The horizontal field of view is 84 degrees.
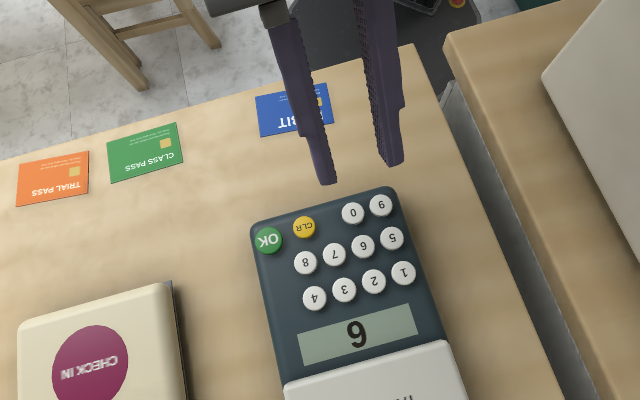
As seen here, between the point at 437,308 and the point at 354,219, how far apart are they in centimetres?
10.6

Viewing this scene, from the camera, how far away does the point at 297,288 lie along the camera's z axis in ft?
1.057

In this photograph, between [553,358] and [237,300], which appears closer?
[237,300]

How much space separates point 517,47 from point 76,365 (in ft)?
1.838

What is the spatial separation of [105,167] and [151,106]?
1069 mm

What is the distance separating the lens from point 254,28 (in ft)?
4.659

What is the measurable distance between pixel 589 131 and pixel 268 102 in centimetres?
32.9

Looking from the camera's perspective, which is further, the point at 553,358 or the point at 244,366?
the point at 553,358

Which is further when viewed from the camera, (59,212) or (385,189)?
(59,212)

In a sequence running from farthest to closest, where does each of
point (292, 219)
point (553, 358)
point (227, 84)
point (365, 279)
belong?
point (227, 84) → point (553, 358) → point (292, 219) → point (365, 279)

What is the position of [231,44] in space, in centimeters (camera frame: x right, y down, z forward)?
(-34.7, -61.0, 140.8)

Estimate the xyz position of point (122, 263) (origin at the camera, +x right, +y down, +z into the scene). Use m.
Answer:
(-0.209, 0.067, 0.380)

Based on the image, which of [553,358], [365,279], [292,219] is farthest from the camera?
[553,358]

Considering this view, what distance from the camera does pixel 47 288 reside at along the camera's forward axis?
380 mm

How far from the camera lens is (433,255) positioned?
355 mm

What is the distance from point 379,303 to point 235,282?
14.7 cm

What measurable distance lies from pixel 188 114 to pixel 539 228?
0.401m

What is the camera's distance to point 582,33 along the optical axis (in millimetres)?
318

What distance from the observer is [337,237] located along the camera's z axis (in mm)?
332

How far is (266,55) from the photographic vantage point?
54.29 inches

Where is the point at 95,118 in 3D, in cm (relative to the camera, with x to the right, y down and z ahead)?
(-85.3, -31.0, 136.5)

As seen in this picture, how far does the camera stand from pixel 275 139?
406 mm

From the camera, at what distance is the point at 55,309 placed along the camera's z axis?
1.223 feet
